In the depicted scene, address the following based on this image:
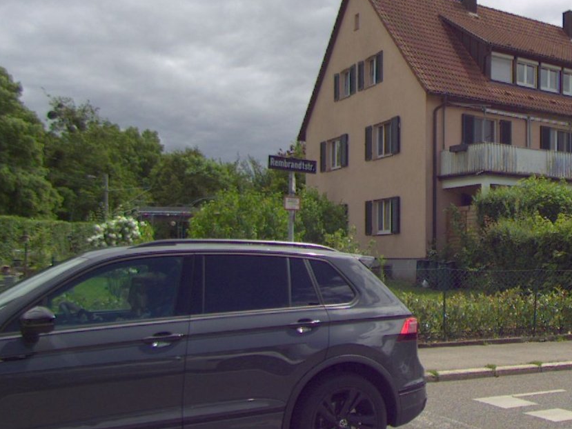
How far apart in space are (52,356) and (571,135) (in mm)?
25900

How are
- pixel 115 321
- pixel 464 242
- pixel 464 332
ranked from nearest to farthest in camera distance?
pixel 115 321 < pixel 464 332 < pixel 464 242

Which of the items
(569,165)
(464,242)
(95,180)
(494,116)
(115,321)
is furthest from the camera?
(95,180)

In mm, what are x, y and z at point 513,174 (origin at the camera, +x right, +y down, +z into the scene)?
(7576, -1335, 21926)

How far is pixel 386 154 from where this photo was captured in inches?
1010

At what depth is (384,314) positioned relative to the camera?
5115 mm

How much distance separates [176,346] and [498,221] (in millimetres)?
15258

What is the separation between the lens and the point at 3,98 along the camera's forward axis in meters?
71.9

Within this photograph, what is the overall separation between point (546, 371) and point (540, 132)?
61.1ft

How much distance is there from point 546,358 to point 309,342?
20.5 feet

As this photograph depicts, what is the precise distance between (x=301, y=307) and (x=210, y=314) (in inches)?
24.6

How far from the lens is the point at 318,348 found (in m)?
4.84

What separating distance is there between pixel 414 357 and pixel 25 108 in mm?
72528

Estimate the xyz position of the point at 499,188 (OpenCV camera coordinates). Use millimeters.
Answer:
(6457, -791, 19932)

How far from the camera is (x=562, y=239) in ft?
52.5

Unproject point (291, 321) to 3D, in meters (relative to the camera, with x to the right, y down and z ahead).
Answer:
(0.05, 0.72, 4.86)

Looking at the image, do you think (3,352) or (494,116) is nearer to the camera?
(3,352)

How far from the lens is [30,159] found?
74831 millimetres

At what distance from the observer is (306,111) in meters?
32.4

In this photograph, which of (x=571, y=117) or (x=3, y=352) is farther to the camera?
(x=571, y=117)

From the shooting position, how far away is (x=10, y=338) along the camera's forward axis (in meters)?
4.33

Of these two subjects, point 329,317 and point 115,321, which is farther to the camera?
point 329,317

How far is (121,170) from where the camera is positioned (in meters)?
84.5
